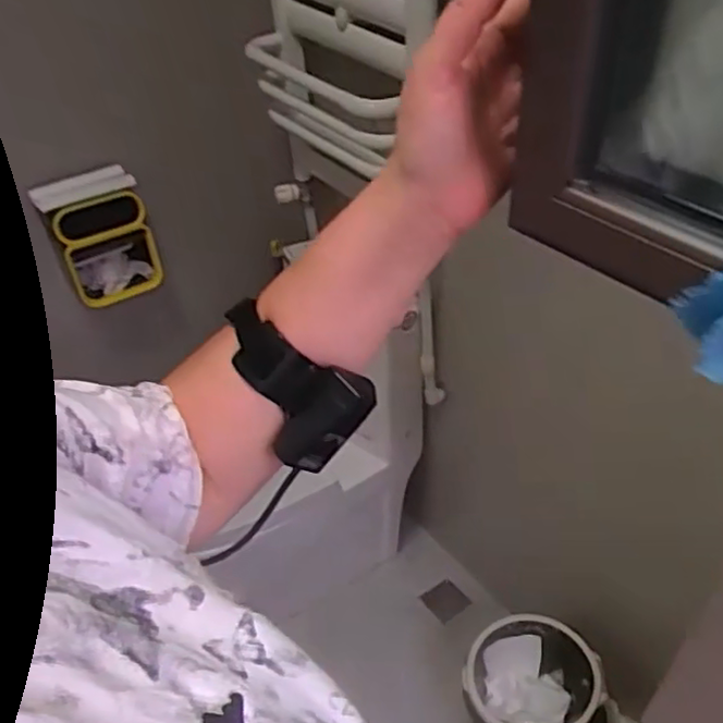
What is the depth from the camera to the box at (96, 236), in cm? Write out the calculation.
Edge pixels: (76, 175), (124, 301)
Real size across the line of sight ≈ 26.6 cm
Size in the image = √((124 - 76)² + (301 - 175)²) = 135 px
Focal length ≈ 710 px
Depth = focal length · real size / size in the image = 710 · 26.6 / 135 = 139.9 cm
